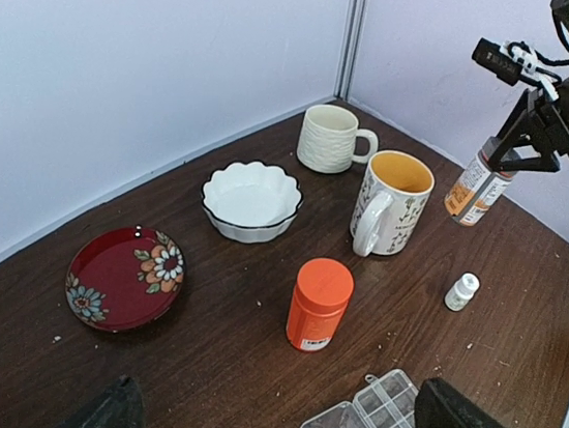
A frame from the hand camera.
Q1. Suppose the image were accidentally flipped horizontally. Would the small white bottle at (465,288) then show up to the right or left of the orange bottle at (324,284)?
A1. left

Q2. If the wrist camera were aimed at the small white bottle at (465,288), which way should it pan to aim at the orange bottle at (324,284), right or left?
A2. left

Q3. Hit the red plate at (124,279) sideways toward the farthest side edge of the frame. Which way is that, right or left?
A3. right

